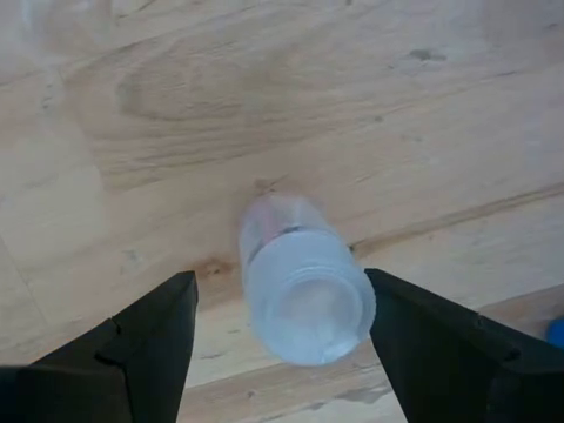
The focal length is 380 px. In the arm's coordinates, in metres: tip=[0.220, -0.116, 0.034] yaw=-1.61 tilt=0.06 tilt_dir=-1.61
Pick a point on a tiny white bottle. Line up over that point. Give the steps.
Tiny white bottle: at (303, 295)
Spot straight below the gripper: (280, 281)
Offset right in the picture ≈ 0.003 m
Offset up in the picture ≈ 0.007 m (measured parallel to the ground, though from here the point appears below the landing spot)
Picture right, in the arm's axes = (cos(yaw), sin(yaw)) = (cos(-1.61), sin(-1.61)) = (-0.039, -0.999)
Picture up, in the arm's axes = (-sin(yaw), cos(yaw)) = (0.999, -0.039)
Move = offset right · picture right + offset up · picture up = 0.003 · (-0.039, -0.999) + 0.007 · (0.999, -0.039) = (0.007, -0.003) m
Goal = tip + move = (0.220, -0.116) + (0.007, -0.003) = (0.227, -0.119) m
Distance to move = √(0.007² + (-0.003)²) = 0.008 m
Lined up before the move (within 0.02 m)? 0.008 < 0.02, so yes
